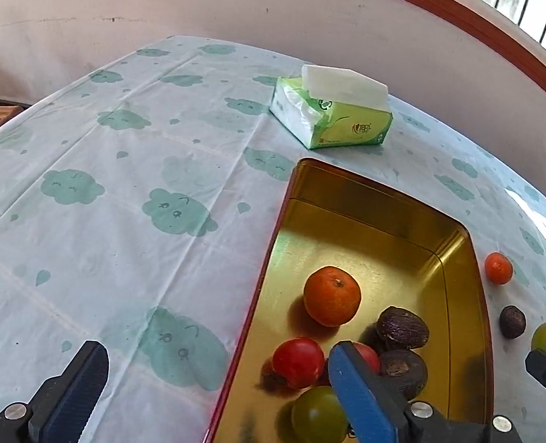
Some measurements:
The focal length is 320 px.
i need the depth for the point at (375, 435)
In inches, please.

2.8 in

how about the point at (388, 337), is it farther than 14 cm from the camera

Yes

